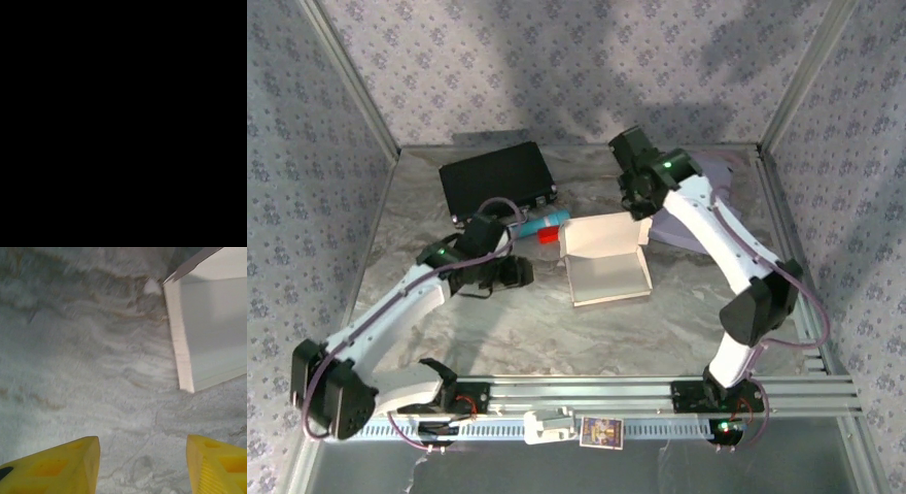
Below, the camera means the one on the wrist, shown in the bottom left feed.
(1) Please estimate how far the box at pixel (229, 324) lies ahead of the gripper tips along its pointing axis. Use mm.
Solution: 217 millimetres
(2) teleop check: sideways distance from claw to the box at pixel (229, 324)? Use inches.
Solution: right: 5 inches
